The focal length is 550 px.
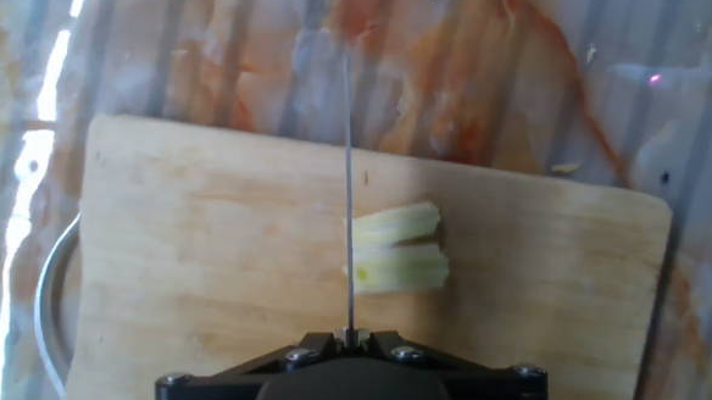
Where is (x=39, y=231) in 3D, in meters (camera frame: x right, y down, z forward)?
(-0.194, 0.019, 0.342)

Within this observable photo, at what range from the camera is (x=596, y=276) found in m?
0.315

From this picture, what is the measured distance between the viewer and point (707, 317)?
331 mm

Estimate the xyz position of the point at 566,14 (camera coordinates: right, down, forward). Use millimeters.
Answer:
(120, -106, 312)

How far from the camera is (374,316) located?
0.323m

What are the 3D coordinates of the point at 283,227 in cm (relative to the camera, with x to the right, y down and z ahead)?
(-4.2, 1.6, 31.9)

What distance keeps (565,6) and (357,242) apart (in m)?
0.179

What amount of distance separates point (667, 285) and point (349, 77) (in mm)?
227

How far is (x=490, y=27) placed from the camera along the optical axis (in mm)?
315

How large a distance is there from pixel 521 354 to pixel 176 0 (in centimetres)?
28.7

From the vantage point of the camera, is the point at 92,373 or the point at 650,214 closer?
the point at 650,214

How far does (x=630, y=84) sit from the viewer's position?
12.44 inches

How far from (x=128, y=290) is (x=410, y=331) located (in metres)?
0.167

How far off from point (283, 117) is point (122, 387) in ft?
0.615

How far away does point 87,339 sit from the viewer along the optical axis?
1.091 ft

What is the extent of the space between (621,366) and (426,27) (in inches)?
8.92

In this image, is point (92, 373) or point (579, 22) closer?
point (579, 22)

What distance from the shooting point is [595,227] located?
0.312 metres

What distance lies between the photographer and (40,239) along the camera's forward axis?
343mm

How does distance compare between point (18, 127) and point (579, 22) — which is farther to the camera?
point (18, 127)

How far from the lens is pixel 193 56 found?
1.065 ft
